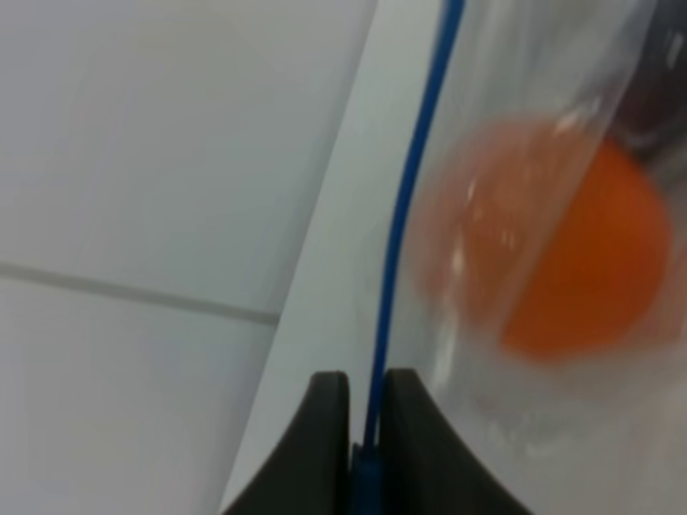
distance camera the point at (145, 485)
About 404 mm

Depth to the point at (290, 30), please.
About 413 mm

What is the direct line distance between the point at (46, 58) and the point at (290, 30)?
About 148 mm

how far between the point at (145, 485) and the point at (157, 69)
About 256 mm

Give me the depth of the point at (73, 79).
About 398 mm

